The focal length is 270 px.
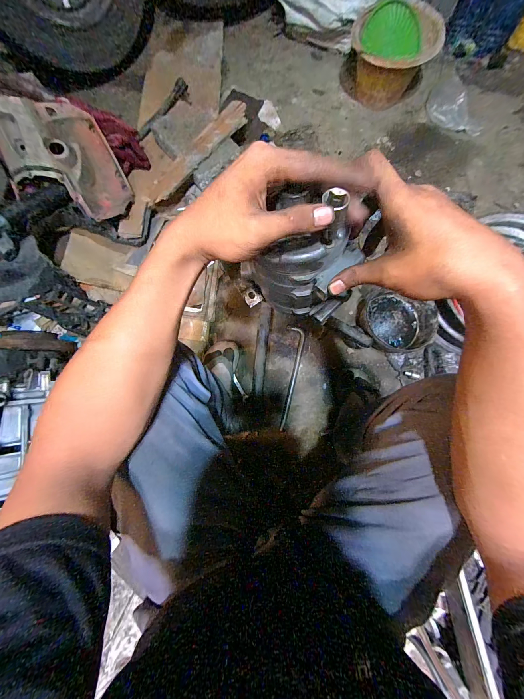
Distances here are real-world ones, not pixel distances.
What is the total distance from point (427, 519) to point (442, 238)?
0.968ft

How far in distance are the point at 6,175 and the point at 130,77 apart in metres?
0.634

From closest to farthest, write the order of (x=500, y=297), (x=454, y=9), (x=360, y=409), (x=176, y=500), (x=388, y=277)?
(x=500, y=297)
(x=388, y=277)
(x=176, y=500)
(x=360, y=409)
(x=454, y=9)

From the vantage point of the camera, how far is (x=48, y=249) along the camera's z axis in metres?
0.720

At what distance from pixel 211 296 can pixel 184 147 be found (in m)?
0.442

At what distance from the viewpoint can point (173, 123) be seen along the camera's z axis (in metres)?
0.806

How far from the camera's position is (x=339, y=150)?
2.944ft

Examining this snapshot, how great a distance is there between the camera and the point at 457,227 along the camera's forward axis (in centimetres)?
19.6

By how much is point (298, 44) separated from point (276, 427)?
131.7cm

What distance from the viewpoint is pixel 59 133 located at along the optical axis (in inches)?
27.34

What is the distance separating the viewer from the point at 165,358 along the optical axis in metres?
0.258

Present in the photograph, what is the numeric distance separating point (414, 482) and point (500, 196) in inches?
40.46

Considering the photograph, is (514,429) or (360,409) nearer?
(514,429)

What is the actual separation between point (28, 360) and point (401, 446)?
69.2 centimetres

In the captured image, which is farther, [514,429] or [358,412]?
[358,412]

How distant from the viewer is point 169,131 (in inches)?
31.70

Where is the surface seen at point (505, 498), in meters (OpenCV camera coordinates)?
(0.198, 0.121, 0.216)

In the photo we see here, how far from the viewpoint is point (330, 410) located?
0.764m

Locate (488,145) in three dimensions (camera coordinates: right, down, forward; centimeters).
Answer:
(72.9, -65.5, 85.9)

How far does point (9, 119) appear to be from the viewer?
653 mm

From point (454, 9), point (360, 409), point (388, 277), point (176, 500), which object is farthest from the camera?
point (454, 9)

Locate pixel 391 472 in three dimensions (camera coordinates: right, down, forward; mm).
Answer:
(163, 155, 336)

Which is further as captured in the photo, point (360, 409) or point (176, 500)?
point (360, 409)
